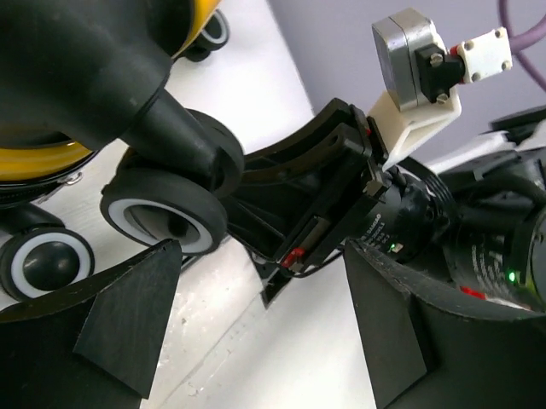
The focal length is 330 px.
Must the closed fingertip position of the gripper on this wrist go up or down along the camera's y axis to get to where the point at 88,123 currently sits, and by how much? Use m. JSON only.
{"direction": "up", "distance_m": 0.044}

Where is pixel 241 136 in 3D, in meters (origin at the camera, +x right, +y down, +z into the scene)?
(-0.050, -0.105, 0.485)

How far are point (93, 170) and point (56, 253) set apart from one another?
0.094 m

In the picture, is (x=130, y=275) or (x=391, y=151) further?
(x=391, y=151)

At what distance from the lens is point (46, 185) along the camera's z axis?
167mm

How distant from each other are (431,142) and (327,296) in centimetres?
35.3

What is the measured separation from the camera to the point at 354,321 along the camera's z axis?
636 mm

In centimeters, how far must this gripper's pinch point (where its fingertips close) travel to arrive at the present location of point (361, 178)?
6.7

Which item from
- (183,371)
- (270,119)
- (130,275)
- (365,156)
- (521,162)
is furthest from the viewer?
(270,119)

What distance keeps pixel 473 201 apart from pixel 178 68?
369 mm

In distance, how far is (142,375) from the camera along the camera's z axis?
0.114 metres

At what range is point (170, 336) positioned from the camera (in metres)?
0.334

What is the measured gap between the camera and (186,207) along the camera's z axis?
13.9 cm

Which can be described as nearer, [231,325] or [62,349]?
[62,349]

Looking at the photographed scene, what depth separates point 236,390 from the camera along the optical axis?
0.386m

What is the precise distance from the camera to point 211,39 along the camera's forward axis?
1.342 ft

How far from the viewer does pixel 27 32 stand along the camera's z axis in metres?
0.087

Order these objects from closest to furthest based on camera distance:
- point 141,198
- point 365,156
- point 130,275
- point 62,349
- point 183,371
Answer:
point 62,349 → point 130,275 → point 141,198 → point 365,156 → point 183,371

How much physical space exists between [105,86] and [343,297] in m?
0.586

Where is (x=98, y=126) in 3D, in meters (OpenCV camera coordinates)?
(-0.059, -0.028, 0.110)

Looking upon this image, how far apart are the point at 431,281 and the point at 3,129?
0.153 metres

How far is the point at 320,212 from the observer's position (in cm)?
19.6

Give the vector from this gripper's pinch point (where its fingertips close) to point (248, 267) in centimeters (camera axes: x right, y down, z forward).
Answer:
(-3.0, 6.1, 29.3)

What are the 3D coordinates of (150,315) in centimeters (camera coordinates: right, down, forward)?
(-4.5, 3.9, 12.0)

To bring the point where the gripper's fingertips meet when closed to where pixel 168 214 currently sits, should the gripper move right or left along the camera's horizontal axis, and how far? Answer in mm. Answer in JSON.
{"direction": "left", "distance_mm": 41}

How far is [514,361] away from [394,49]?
0.475 ft

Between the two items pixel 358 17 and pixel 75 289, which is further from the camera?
pixel 358 17
